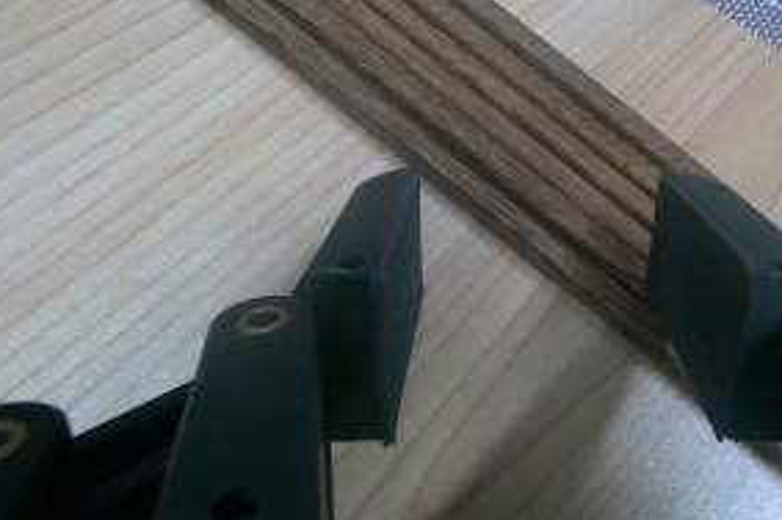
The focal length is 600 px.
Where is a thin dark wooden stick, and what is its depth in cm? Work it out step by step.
Position in the image: (352, 29)
Edge pixels: (397, 104), (433, 59)
Apparent span = sqrt((433 - 397)**2 + (104 - 59)**2) = 58 px
Actual span ~ 1.3 cm
Depth = focal length * actual span / apparent span = 600 * 1.3 / 58 = 13.4 cm
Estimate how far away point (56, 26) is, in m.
0.134
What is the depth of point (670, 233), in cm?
9.0
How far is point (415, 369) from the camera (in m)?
0.106
